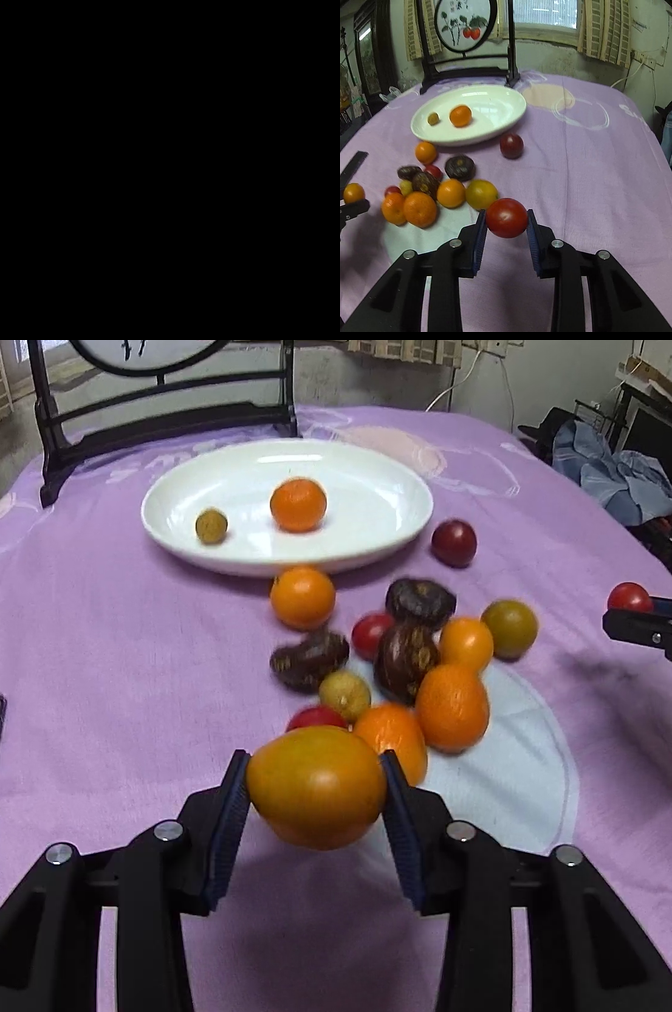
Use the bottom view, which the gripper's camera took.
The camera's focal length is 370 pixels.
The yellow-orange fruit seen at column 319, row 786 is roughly 37 mm across.
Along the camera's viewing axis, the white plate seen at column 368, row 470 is 358 mm out.
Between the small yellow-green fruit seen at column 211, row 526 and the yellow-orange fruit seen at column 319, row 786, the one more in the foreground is the yellow-orange fruit.
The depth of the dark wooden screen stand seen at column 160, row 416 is 396 mm.
